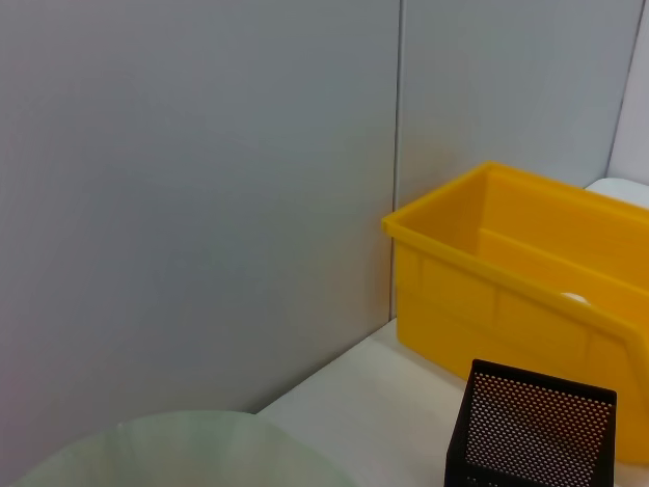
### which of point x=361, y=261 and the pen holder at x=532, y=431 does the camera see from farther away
point x=361, y=261

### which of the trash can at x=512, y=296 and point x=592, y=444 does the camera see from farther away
the trash can at x=512, y=296

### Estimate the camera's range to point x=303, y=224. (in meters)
0.430 m

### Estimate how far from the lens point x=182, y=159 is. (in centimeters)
34.2 cm

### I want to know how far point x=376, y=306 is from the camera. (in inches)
21.0 in

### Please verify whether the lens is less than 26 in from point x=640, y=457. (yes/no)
yes

